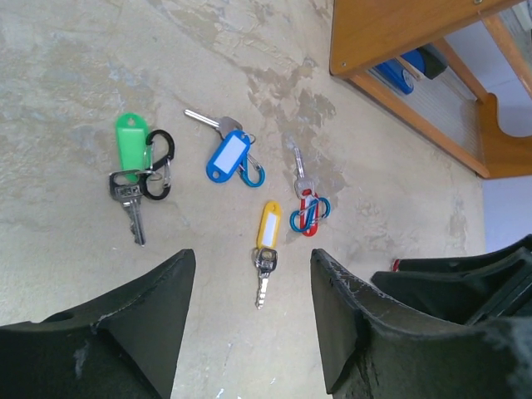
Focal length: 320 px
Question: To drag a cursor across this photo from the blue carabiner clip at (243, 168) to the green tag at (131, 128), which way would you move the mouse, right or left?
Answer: Left

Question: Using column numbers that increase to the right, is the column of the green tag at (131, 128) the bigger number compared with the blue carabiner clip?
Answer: No

